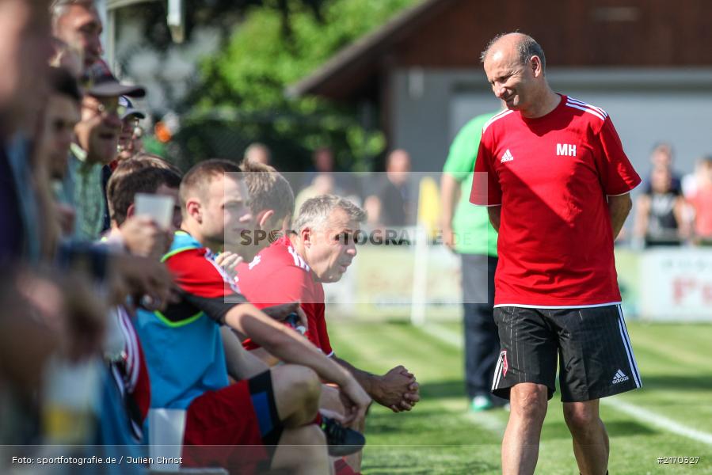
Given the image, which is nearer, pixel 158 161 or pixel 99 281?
pixel 99 281

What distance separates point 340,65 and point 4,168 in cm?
4284

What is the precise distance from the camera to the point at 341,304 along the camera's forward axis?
3191cm

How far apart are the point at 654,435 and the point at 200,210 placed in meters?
6.82

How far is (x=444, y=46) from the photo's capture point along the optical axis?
51.7m

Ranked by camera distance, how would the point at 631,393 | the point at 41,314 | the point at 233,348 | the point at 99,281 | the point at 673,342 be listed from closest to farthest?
the point at 41,314
the point at 99,281
the point at 233,348
the point at 631,393
the point at 673,342

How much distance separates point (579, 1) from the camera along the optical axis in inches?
2088

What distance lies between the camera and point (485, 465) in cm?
1352

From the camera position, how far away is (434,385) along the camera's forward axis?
2072cm

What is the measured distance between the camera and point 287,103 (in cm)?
6981

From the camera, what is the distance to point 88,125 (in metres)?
8.04

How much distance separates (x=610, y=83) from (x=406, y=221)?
64.4 ft

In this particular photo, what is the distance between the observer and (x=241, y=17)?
49156mm

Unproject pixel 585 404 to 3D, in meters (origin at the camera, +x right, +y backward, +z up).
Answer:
(1.05, -10.68, -0.77)

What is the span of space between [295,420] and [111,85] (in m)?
1.41

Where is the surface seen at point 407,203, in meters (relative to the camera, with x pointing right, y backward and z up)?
(0.78, -35.31, 0.52)

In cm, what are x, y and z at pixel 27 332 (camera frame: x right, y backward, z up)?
(-70, -496, -20)

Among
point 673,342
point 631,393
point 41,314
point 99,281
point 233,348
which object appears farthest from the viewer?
point 673,342

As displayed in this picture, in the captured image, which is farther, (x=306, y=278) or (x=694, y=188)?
(x=694, y=188)

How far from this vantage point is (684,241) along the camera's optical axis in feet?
106

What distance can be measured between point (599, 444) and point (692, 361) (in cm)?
1376

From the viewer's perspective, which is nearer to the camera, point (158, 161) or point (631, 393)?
point (158, 161)

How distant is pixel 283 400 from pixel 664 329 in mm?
22543
